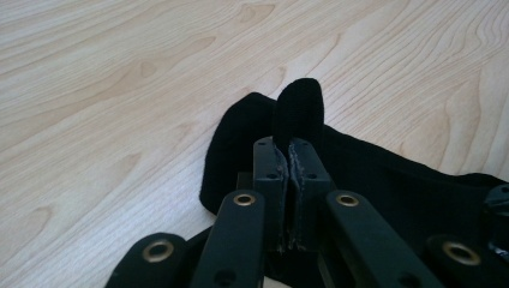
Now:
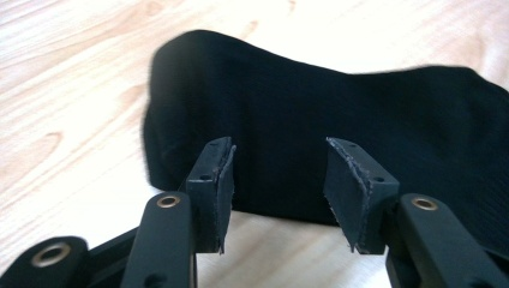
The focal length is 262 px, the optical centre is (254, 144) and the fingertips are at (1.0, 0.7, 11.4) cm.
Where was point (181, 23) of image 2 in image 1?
[176, 86]
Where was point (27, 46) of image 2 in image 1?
[13, 106]
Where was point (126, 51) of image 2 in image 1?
[120, 115]
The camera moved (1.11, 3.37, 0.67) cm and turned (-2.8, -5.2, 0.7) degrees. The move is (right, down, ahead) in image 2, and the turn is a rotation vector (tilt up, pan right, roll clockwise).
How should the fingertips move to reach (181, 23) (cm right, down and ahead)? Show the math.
Match in image 1: (176, 86)
Lens distortion: small
Without the rotation = (176, 86) rotated by (2.8, 5.2, -0.7) degrees = (200, 75)
Parallax in y = 75 - 23 = 52 px
Pixels from centre = 75 - 144 = -69 px
Depth = (focal length · move down - pixels from centre · move ahead) / parallax = (262 · 3.37 - (-69) · 0.67) / 52 = (882.94 - (-46.23)) / 52 = 929.17 / 52 = 17.9 cm
Right of the camera = (x - centre x) · depth / focal length = (181 - 254) · 17.9 / 262 = -5.0 cm
Down from the camera = (y - centre y) · depth / focal length = (23 - 144) · 17.9 / 262 = -8.3 cm
From the fingertips = (right, down, depth) - fingertips = (-5.0, -8.3, 17.9) - (1.0, 0.7, 11.4) = (-6.0, -9.0, 6.5) cm
Would the fingertips close on that exact spot? no
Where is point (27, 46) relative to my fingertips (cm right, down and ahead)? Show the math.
Match in image 1: (13, 106)
Lens distortion: small
Without the rotation = (13, 106) rotated by (2.8, 5.2, -0.7) degrees = (52, 99)
Parallax in y = 99 - 46 = 53 px
Pixels from centre = 99 - 144 = -45 px
Depth = (focal length · move down - pixels from centre · move ahead) / parallax = (262 · 3.37 - (-45) · 0.67) / 53 = (882.94 - (-30.15)) / 53 = 913.09 / 53 = 17.2 cm
Right of the camera ≈ -15.1 cm
Down from the camera ≈ -6.5 cm
From the fingertips = (right, down, depth) - fingertips = (-15.1, -6.5, 17.2) - (1.0, 0.7, 11.4) = (-16.1, -7.2, 5.8) cm
Would the fingertips close on that exact spot? no
